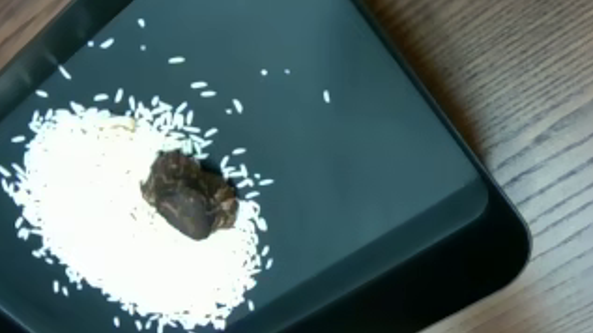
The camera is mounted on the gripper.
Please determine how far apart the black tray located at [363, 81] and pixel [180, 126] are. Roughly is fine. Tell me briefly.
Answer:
Close to 8 cm.
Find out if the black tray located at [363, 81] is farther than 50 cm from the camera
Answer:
no
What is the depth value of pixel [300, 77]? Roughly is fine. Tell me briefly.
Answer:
25 cm, roughly.
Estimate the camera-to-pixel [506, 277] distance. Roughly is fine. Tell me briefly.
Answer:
25 cm.
